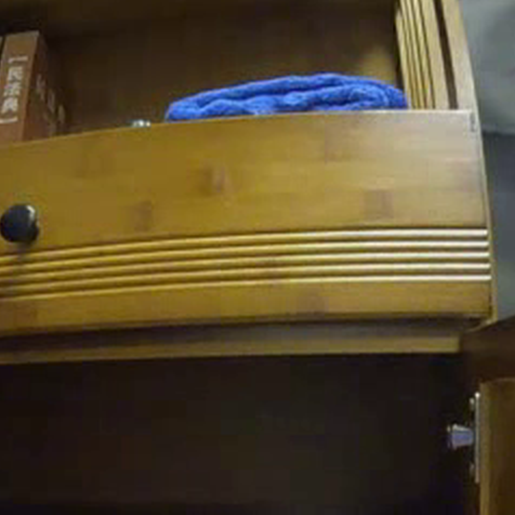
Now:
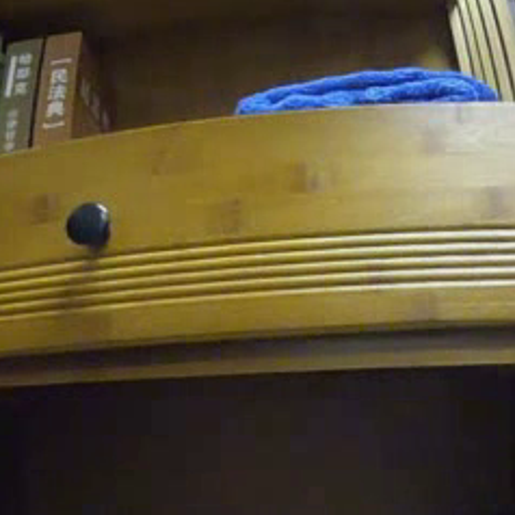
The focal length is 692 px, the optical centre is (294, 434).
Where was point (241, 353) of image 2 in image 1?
[149, 341]
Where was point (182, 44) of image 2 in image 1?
[138, 39]
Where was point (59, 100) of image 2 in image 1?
[14, 97]
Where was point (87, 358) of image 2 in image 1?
[17, 342]
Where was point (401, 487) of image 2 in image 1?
[327, 467]
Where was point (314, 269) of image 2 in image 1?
[216, 265]
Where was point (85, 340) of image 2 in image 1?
[13, 327]
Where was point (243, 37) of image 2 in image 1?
[196, 34]
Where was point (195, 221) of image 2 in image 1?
[113, 220]
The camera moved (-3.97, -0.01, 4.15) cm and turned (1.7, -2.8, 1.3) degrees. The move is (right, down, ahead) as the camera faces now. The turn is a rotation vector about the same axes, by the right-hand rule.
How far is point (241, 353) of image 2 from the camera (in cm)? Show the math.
Match in image 1: (149, 341)
Lens distortion: too large to triangulate
Depth: about 36.4 cm
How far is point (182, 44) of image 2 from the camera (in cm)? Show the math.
Match in image 1: (138, 39)
Lens distortion: too large to triangulate
Depth: about 73.2 cm
